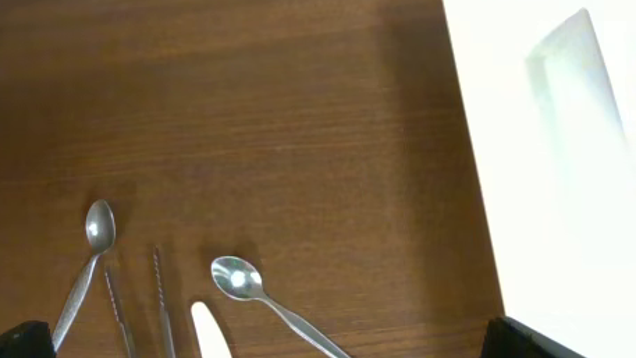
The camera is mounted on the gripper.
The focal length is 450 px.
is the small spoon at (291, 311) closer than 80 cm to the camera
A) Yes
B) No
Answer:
A) Yes
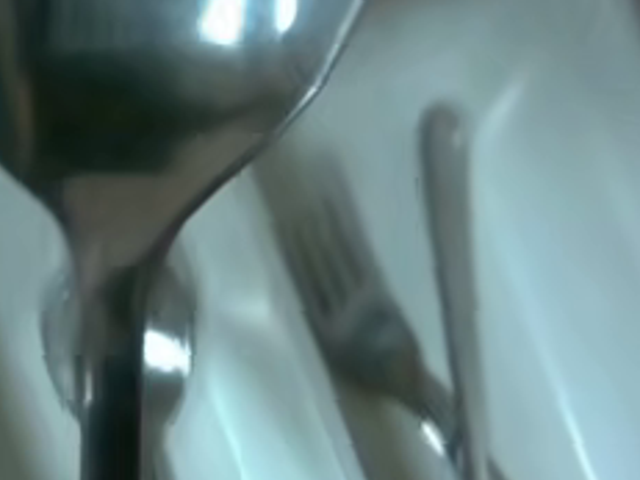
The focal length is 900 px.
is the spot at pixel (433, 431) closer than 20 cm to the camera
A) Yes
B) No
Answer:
B) No
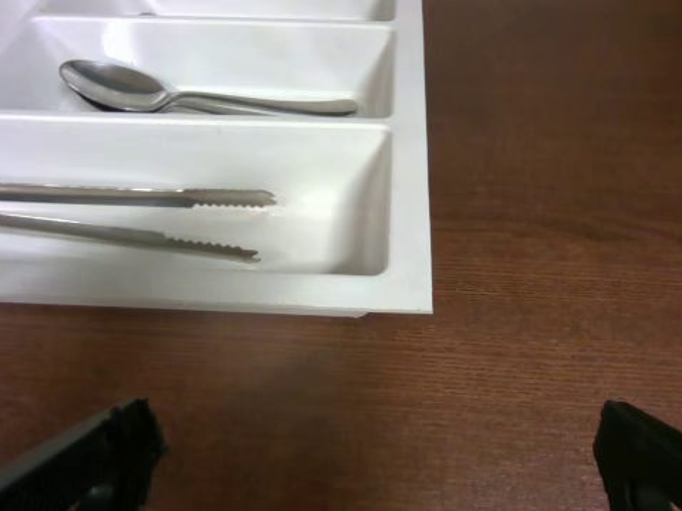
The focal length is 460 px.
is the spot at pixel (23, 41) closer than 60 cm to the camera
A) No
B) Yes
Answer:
B) Yes
